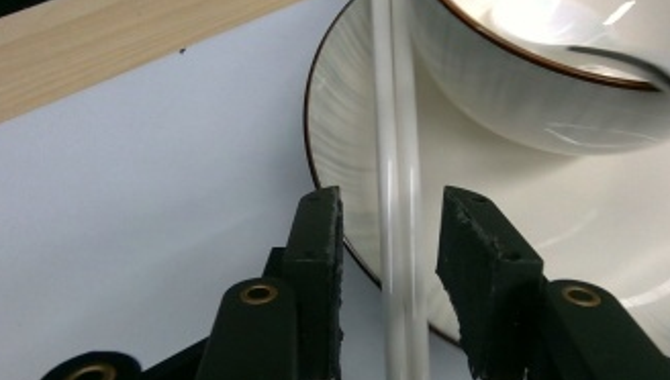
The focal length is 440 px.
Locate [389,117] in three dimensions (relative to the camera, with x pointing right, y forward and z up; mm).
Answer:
(18, 144, 24)

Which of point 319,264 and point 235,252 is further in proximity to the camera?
point 235,252

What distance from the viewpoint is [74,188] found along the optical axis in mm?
184

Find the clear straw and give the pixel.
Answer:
(397, 207)

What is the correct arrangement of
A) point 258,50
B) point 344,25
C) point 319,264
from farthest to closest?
point 258,50
point 344,25
point 319,264

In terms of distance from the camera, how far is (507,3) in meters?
0.171

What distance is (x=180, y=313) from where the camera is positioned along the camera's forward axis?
0.159 metres

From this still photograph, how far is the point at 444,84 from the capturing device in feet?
0.452

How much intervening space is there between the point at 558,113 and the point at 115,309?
0.521 feet

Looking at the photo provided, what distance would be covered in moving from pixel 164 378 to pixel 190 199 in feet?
0.394

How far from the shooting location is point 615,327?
0.202ft

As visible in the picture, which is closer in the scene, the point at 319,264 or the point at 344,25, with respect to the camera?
the point at 319,264

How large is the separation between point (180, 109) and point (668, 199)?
198 millimetres

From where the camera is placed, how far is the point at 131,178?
0.605ft

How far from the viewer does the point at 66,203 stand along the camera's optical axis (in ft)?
0.596

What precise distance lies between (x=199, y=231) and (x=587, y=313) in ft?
0.460

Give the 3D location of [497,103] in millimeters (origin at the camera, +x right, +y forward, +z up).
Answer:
(45, 122, 24)

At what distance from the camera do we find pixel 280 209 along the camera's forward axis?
0.174m
